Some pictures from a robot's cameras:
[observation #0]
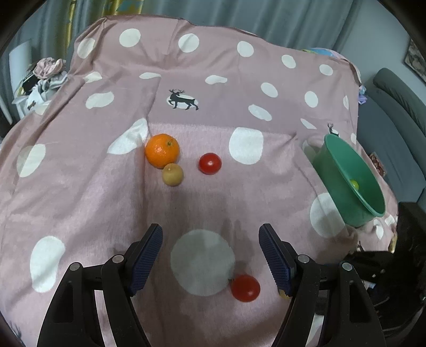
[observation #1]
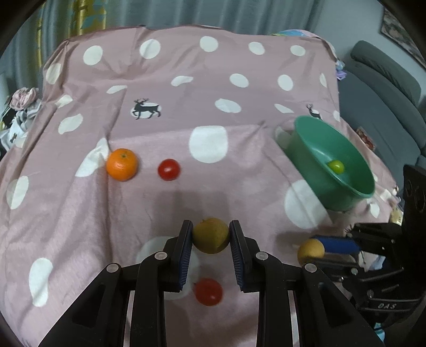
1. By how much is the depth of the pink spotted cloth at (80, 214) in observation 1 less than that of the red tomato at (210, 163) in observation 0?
6.9 cm
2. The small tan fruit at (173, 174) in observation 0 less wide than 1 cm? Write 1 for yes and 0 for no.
0
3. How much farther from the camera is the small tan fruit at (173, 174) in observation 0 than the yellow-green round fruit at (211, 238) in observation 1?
8.0 cm
